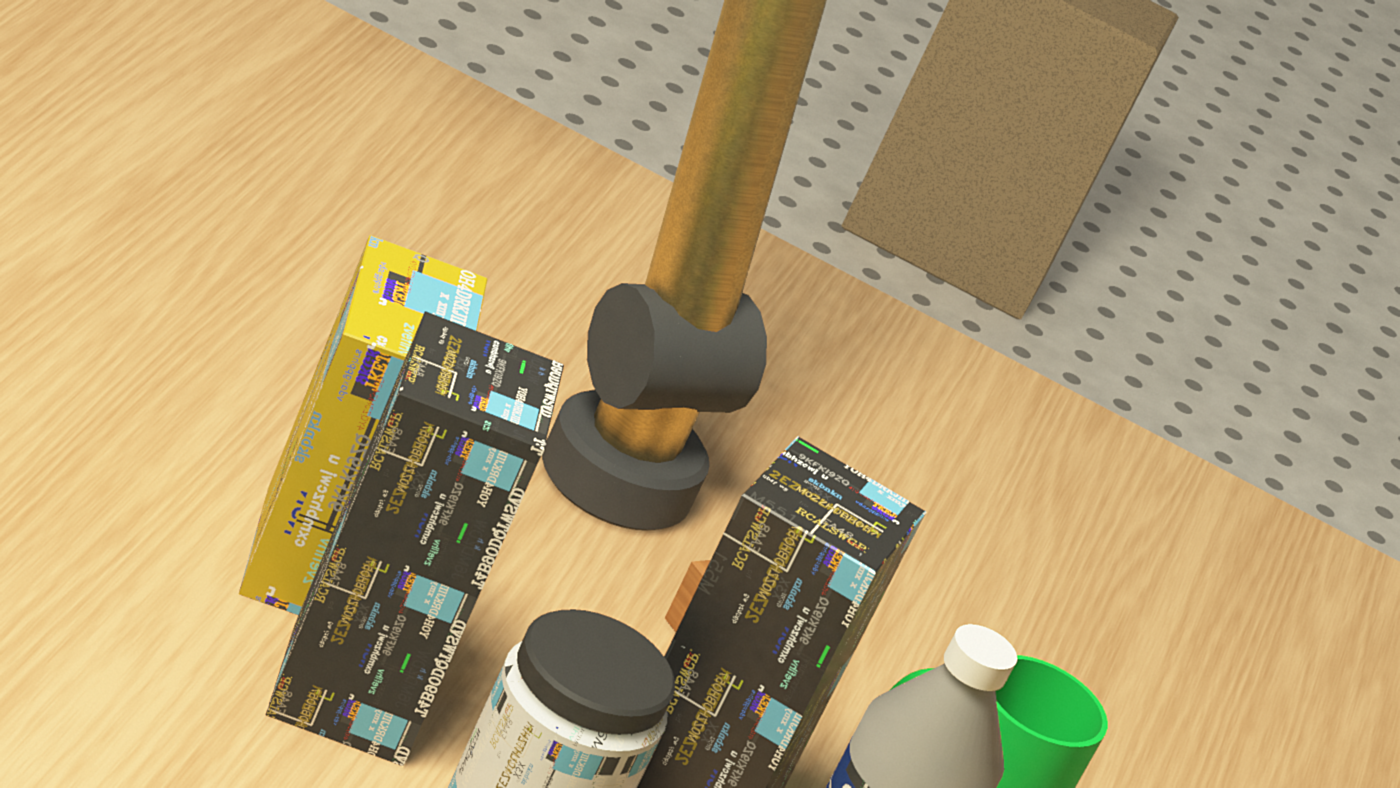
The overall length of the box near [416, 538] works out to 0.2 m.
Straight-line distance, the jar near [571, 708] to the box near [416, 538]: 0.1 m.
